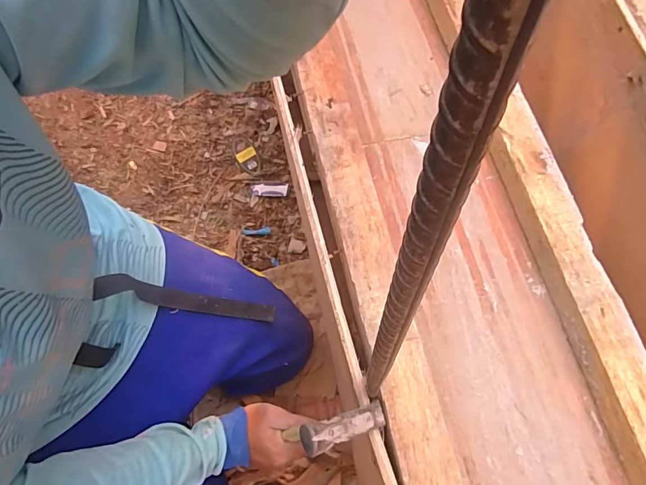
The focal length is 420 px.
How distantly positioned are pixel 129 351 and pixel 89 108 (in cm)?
66.3

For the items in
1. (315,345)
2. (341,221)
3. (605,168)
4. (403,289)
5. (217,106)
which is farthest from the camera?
(217,106)

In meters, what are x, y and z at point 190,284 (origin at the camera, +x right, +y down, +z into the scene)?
(-0.177, 0.056, 0.560)

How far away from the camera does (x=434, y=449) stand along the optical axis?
41.3 centimetres

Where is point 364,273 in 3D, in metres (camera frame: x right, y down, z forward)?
(0.047, 0.036, 0.475)

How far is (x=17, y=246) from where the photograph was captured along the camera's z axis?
0.257 meters

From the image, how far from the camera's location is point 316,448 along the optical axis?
36.3 cm

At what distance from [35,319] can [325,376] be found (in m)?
0.517

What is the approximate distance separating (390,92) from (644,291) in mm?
450

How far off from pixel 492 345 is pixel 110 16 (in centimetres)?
47.6

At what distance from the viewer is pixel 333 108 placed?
55.4 cm

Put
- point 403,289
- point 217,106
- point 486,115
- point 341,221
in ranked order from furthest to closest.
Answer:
point 217,106 > point 341,221 > point 403,289 > point 486,115

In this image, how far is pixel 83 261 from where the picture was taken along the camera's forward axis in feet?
1.118

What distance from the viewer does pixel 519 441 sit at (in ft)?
1.480

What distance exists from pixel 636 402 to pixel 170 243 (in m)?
0.581

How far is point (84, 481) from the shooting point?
366mm

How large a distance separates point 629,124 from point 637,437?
1.303ft

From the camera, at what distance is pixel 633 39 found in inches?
21.46

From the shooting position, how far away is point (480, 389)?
0.469 m

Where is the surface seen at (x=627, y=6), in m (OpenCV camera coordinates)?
(0.405, -0.314, 0.553)

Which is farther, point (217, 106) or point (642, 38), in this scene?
point (217, 106)

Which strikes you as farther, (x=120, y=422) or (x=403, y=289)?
(x=120, y=422)

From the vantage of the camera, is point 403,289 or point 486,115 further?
point 403,289
